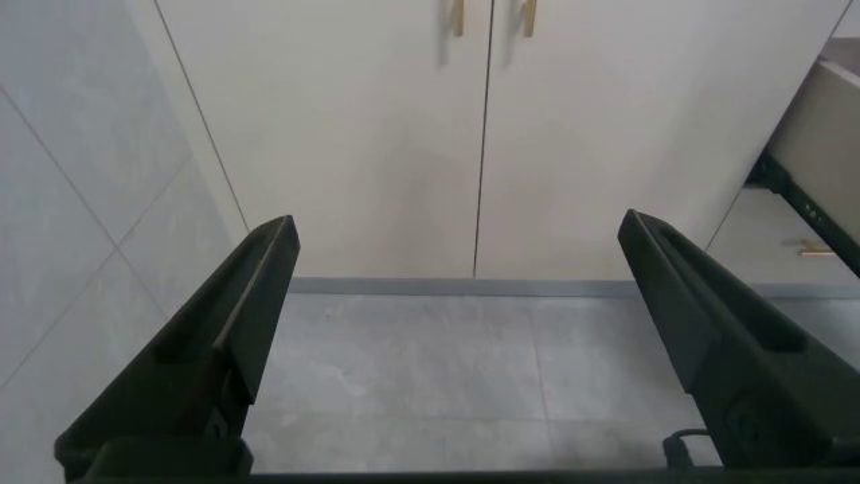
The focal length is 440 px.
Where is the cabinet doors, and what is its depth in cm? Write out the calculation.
Pixel: (477, 121)
Edges: (212, 139), (481, 139)
Size in pixels = 481 - 212 = 269 px
Actual size: about 39.7 cm
Distance from the camera = focal length * actual size / size in pixels = 440 * 39.7 / 269 = 64.9 cm
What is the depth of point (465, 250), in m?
0.821
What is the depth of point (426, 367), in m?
0.872
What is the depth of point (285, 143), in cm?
65.3
